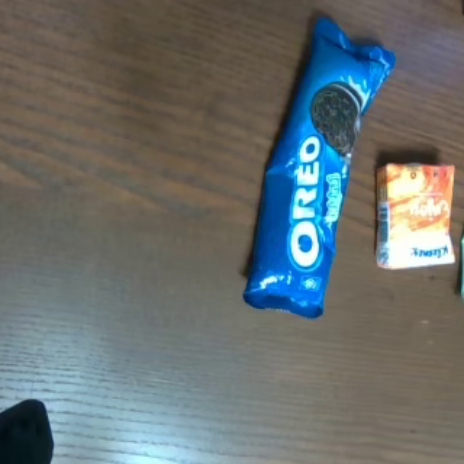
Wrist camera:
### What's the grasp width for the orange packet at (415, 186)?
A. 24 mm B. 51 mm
B. 51 mm

